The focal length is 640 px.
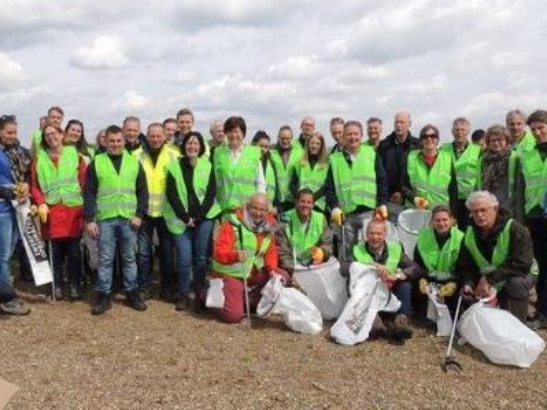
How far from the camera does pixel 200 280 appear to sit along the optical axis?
799 centimetres

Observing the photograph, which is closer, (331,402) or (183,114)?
(331,402)

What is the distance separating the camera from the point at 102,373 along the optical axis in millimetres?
5647

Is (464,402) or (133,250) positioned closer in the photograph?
(464,402)

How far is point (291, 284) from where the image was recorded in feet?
24.3

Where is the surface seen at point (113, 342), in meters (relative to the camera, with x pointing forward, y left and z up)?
(6.55, 1.67, -1.42)

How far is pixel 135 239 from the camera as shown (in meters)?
7.65

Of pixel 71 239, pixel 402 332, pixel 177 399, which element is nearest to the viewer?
pixel 177 399

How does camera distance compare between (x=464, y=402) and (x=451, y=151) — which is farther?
(x=451, y=151)

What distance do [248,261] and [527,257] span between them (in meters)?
2.99

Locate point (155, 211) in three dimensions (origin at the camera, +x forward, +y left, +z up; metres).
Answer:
(7.89, 1.47, -0.09)

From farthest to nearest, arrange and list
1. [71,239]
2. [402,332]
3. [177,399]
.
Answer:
[71,239] > [402,332] > [177,399]

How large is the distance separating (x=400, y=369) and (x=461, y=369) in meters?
0.54

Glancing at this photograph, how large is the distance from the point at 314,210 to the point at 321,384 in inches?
123

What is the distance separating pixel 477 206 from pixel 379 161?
1994 mm

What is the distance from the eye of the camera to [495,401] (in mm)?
5169

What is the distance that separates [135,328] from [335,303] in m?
2.27

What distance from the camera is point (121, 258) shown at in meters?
7.76

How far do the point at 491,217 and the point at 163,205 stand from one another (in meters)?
3.82

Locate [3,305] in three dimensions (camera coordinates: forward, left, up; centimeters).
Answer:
(743, 319, -118)

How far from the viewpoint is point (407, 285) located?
23.4 feet

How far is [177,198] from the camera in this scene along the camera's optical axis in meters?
7.73

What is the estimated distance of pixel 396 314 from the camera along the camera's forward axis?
7060 millimetres
